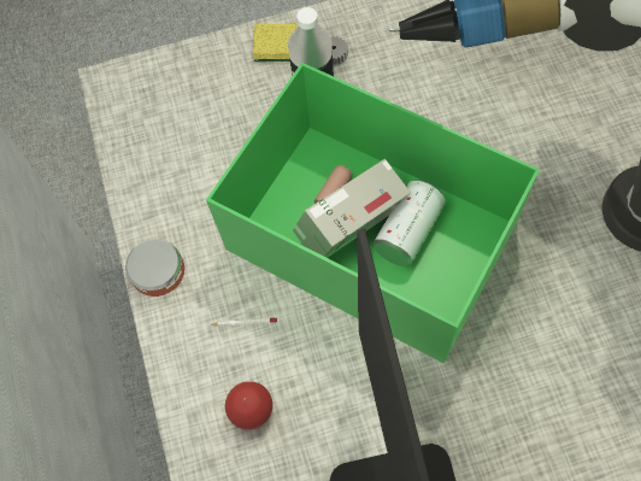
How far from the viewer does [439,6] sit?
40.56 inches

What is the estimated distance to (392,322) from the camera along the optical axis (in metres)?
1.078

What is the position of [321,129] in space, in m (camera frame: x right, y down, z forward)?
(0.001, -0.184, 1.273)

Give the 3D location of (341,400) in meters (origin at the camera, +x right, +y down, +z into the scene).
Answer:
(0.030, 0.231, 1.099)

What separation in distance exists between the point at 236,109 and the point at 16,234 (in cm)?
44.3

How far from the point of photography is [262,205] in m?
1.232

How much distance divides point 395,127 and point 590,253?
361mm

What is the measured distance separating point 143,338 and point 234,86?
46.6cm

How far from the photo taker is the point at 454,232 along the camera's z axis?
1.197m

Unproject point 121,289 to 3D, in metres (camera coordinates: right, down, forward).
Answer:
(-0.488, 0.121, 1.884)

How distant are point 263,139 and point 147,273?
267mm

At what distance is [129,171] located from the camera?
1.274 meters

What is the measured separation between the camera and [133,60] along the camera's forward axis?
136.7 centimetres

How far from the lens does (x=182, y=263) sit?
3.864 ft

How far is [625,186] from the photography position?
117.9cm

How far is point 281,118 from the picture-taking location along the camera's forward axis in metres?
1.155
